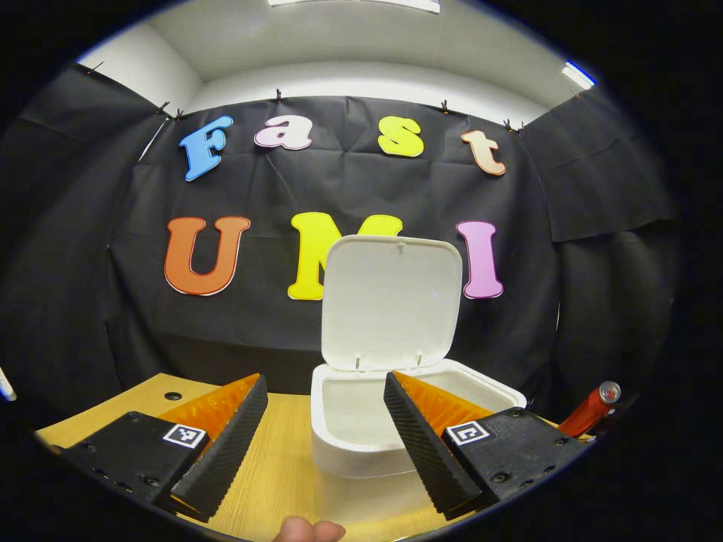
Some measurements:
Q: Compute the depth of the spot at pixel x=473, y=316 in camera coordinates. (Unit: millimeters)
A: 709 millimeters
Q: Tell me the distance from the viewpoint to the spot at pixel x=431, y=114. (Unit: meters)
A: 0.814 meters
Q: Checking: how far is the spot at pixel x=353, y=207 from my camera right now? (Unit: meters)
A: 0.713 meters
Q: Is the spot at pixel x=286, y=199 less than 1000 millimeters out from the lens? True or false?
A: true
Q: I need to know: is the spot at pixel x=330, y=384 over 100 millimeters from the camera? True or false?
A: true
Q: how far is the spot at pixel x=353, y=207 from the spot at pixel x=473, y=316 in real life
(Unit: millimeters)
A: 544 millimeters
